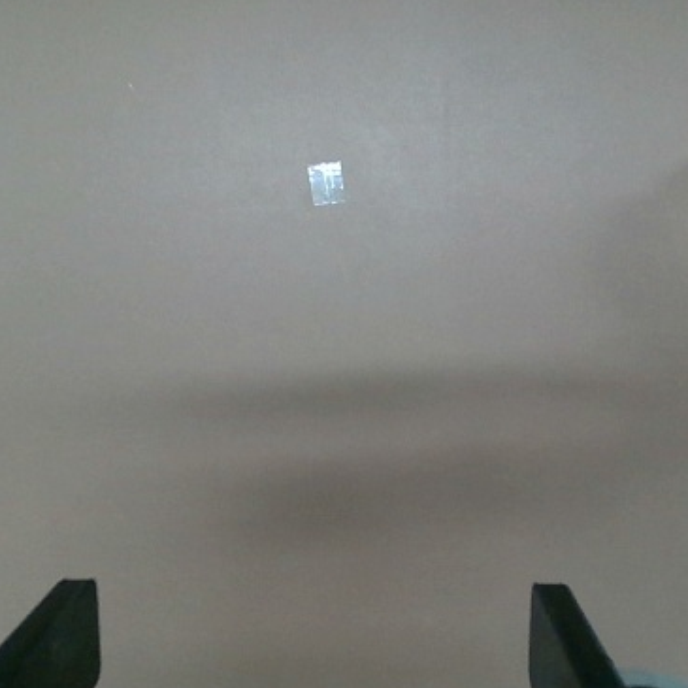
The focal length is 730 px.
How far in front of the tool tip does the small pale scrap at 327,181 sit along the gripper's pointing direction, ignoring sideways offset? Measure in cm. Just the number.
38.9
